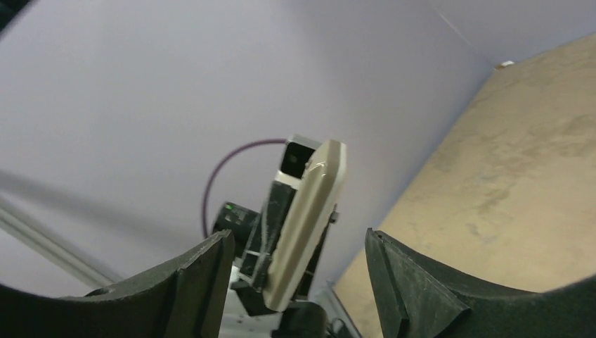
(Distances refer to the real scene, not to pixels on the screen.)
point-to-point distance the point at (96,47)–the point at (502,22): 0.941 meters
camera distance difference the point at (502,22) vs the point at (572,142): 0.277 meters
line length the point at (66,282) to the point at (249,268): 0.646 meters
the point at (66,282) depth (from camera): 0.680 meters
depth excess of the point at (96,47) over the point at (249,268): 0.396 meters
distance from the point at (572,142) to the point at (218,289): 0.536 meters
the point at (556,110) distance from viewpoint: 0.506 meters
